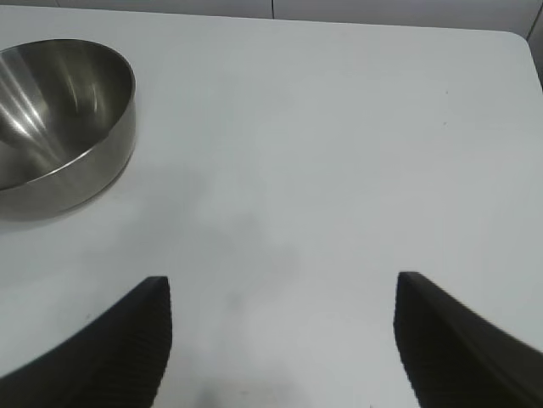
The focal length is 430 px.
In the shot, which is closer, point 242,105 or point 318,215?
point 318,215

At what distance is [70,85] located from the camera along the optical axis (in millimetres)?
476

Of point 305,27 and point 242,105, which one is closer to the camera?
point 242,105

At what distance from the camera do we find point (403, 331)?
11.5cm

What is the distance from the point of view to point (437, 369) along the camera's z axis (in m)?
0.096

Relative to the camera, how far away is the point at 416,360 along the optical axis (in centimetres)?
10.7

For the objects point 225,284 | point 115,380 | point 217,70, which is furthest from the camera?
point 217,70

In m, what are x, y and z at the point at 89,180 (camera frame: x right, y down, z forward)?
(-0.153, -0.012, 0.363)

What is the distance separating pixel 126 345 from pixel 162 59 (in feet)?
1.775

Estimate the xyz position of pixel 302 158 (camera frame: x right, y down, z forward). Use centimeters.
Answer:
(2.9, -3.7, 44.9)

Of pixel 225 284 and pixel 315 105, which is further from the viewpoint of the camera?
pixel 315 105

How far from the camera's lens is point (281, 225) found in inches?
15.31

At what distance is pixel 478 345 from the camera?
8.1 centimetres

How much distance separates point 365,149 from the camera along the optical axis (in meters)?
0.459

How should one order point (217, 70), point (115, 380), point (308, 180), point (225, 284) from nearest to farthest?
point (115, 380)
point (225, 284)
point (308, 180)
point (217, 70)

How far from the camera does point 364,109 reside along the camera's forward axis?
506 mm

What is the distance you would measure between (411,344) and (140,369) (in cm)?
6.5

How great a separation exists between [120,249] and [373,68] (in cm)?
38.6

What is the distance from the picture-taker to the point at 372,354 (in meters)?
0.311

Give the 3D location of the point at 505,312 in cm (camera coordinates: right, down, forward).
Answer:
(17.6, 9.0, 33.4)

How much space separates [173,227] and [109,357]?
0.311m

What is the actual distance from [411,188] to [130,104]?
270mm

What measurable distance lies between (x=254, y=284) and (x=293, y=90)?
0.895ft
